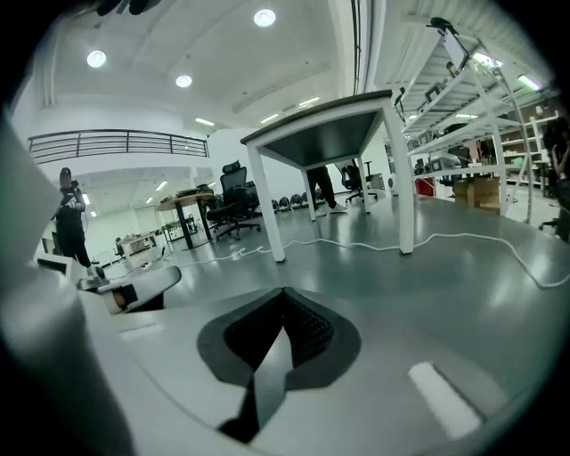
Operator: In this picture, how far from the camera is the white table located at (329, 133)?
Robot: 725 mm.
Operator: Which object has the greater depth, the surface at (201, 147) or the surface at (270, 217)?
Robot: The surface at (201, 147).
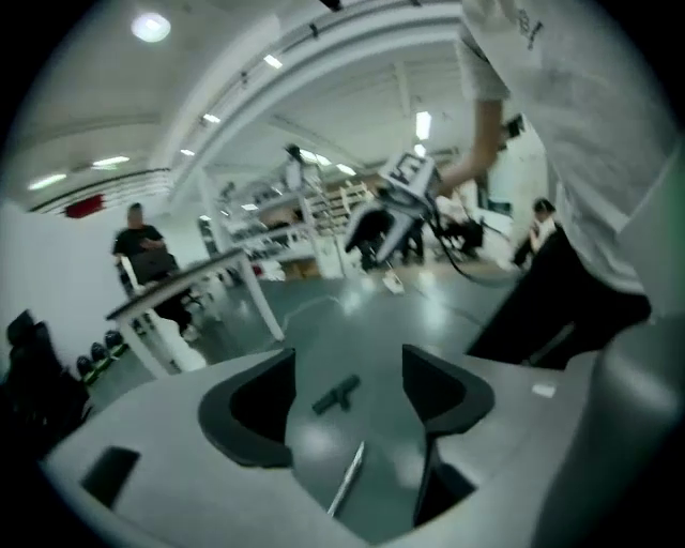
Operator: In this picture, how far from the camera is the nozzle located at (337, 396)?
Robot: 620 mm.
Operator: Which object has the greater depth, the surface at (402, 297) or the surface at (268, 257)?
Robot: The surface at (268, 257).
